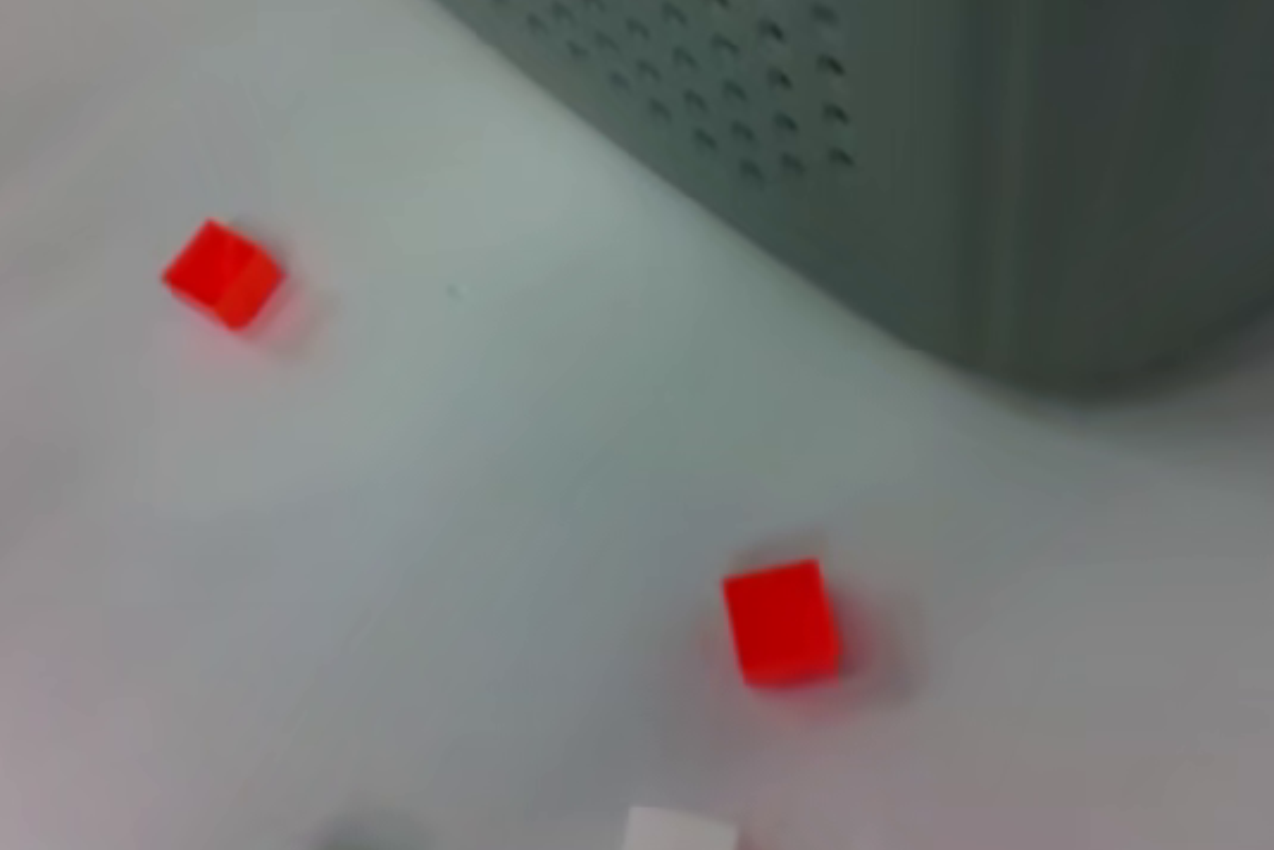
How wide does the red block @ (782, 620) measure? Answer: About 0.017 m, judging by the image.
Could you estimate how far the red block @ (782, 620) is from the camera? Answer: Estimated at 0.227 m.
